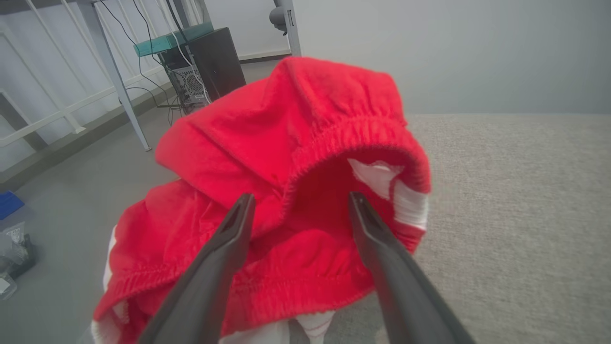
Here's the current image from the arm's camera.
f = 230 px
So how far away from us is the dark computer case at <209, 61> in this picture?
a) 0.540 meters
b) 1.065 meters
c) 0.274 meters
b)
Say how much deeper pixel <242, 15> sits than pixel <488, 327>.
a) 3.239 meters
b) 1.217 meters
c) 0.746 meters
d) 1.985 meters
d)
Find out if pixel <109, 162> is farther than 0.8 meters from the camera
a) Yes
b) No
a)
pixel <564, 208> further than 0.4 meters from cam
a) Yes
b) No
b)
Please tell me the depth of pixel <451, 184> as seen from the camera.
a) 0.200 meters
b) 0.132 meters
a)
